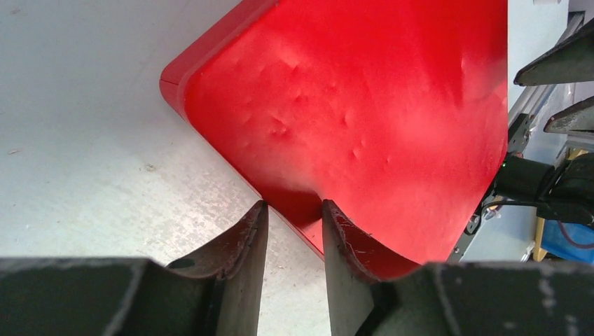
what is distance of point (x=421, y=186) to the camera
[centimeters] 19.2 centimeters
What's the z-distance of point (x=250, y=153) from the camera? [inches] 4.6 inches
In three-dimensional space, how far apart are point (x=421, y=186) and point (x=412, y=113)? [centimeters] 5.1 centimeters
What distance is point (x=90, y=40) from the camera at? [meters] 0.129 meters
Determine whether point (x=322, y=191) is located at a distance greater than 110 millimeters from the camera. yes
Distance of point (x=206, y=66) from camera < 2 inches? no
